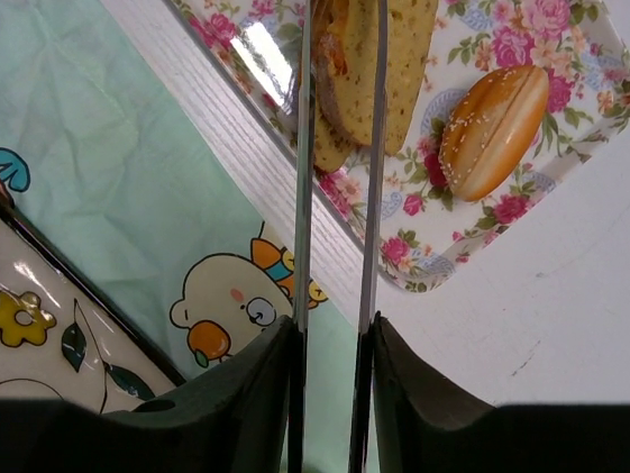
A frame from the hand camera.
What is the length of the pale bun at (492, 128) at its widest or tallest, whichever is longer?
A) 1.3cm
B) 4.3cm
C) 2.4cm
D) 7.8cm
D) 7.8cm
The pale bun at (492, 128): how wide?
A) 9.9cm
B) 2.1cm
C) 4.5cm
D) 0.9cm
C) 4.5cm
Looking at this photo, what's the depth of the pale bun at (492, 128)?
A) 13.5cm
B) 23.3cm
B) 23.3cm
